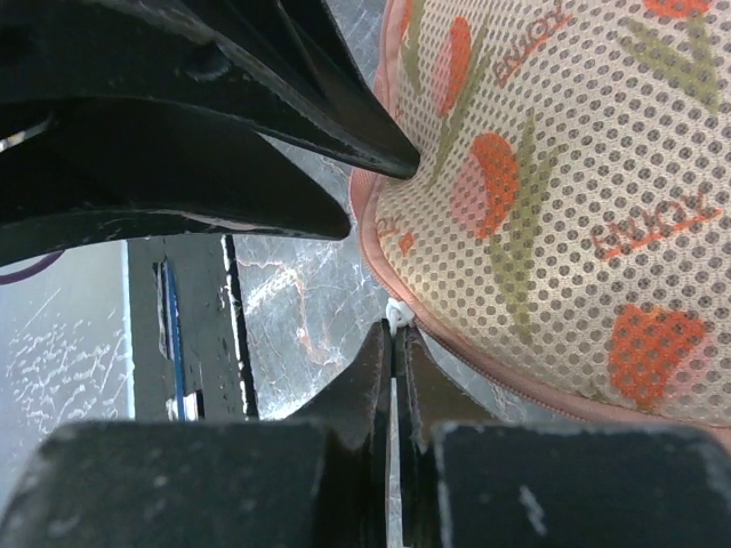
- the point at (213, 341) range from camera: 31cm.
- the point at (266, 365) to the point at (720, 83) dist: 23cm.
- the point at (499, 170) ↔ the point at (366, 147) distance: 4cm.
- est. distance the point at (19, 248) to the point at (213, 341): 20cm.
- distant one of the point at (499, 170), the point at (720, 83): The point at (499, 170).
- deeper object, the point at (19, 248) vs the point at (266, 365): The point at (266, 365).
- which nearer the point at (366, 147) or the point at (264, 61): The point at (264, 61).
